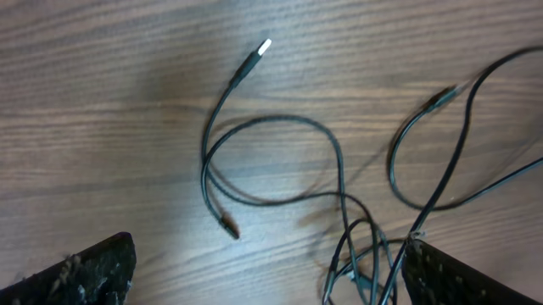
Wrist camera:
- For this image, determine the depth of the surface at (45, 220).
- 10.4in.
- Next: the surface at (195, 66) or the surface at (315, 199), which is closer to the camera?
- The surface at (195, 66).
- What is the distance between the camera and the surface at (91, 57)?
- 8.8in.
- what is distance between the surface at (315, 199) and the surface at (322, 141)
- 2.6in.
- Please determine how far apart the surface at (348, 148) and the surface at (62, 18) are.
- 10.8in.
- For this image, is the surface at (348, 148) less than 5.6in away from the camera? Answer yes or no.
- No.
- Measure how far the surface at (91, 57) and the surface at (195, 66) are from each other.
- 3.3in.
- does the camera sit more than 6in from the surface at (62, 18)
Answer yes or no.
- Yes.
